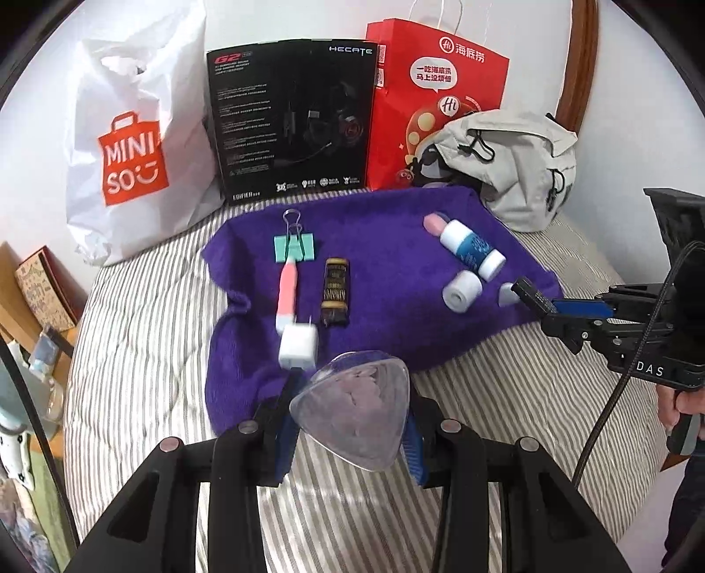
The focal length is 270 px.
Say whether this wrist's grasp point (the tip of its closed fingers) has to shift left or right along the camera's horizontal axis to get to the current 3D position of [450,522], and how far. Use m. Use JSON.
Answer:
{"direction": "right", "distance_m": 0.023}

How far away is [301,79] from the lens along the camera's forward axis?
0.786 feet

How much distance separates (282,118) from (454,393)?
36.1 cm

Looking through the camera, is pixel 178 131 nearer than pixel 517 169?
Yes

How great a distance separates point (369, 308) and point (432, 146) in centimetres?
27.7

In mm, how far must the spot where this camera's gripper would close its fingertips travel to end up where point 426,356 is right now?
103

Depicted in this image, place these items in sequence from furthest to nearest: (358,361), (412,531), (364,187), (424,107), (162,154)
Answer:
(364,187) → (424,107) → (162,154) → (412,531) → (358,361)

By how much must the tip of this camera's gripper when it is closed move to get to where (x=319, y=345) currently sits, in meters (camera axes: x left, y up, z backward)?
(0.023, 0.001, -0.092)

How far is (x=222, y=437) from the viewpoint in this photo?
0.225ft

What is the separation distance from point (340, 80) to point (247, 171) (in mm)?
175

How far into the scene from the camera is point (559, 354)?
22.8cm

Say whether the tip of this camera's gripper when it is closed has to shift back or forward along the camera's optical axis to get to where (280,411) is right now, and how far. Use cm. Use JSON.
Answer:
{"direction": "back", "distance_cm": 4.5}

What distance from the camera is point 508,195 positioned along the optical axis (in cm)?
33.0

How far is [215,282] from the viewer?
212 millimetres

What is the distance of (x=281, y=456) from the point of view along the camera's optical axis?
73mm

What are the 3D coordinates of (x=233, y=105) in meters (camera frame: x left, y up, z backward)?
(0.139, 0.243, -0.240)

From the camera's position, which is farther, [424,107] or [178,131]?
[424,107]

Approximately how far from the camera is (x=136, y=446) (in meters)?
0.154

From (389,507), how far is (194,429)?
15.9cm

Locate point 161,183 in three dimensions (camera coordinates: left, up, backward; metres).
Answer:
(0.210, 0.137, -0.228)

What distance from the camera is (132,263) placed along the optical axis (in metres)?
0.281

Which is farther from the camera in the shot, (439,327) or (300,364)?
(439,327)

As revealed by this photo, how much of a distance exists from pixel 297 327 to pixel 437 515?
0.180m

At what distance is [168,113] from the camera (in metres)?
0.181

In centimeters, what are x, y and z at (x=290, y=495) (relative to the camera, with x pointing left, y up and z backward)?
(4.0, -13.3, -15.2)

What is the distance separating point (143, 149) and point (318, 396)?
0.966 feet

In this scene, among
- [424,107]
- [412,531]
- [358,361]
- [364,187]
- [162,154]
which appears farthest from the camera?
[364,187]
